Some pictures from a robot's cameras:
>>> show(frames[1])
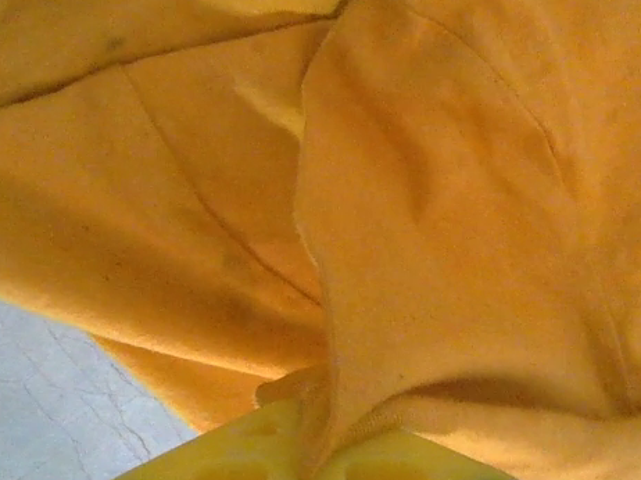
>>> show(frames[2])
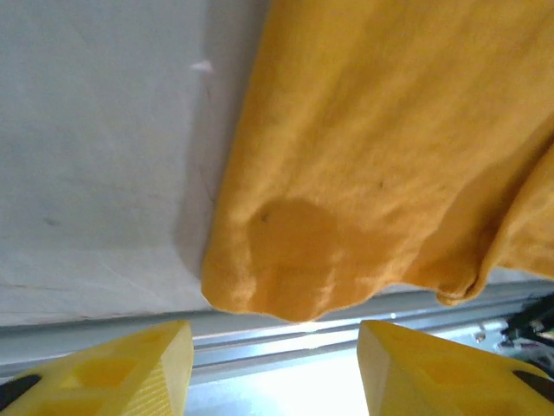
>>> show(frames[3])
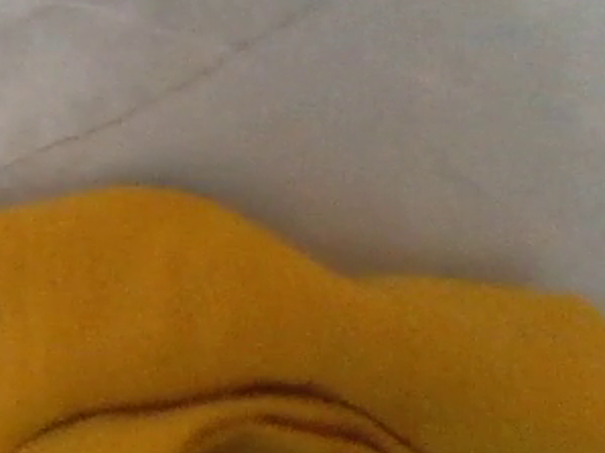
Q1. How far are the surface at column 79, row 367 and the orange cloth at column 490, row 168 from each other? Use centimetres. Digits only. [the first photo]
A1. 13.3

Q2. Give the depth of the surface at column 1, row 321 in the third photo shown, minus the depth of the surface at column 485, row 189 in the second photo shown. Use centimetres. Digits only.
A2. -3.4

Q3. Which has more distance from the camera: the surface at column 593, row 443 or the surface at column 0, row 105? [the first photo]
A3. surface at column 593, row 443

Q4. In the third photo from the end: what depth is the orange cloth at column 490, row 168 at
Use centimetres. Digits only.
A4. 13.8

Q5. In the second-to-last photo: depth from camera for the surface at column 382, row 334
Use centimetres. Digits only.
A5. 7.9

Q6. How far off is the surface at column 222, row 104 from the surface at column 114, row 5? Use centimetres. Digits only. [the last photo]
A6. 1.6

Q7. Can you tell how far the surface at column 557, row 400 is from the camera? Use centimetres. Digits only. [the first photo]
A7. 14.9

